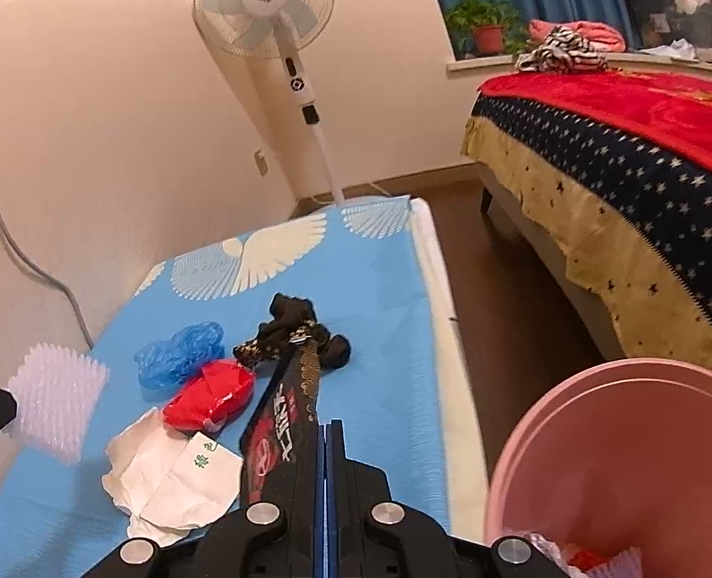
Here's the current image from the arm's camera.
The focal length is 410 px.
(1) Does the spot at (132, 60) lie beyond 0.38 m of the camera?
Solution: yes
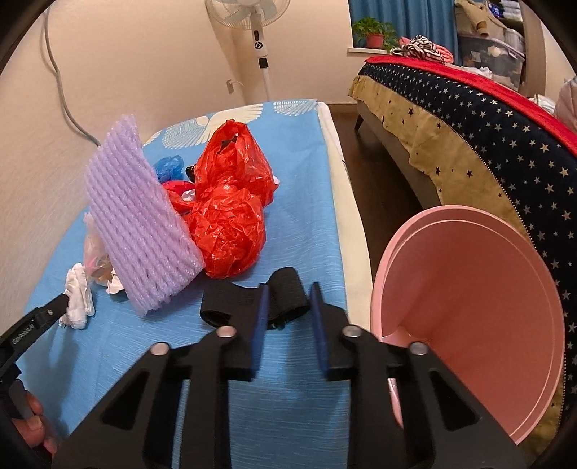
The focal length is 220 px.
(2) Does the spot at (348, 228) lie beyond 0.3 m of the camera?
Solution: no
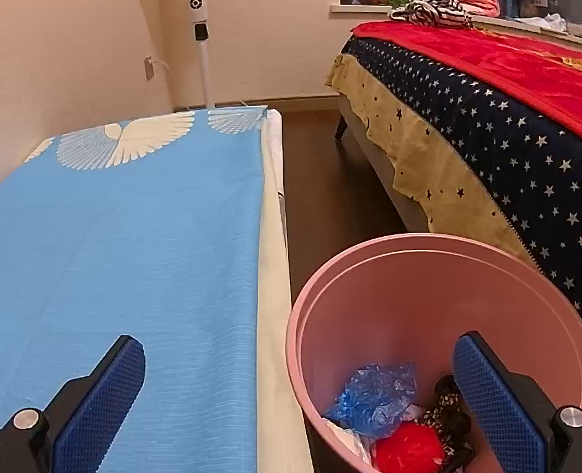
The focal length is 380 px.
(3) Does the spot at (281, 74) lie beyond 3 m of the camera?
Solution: no
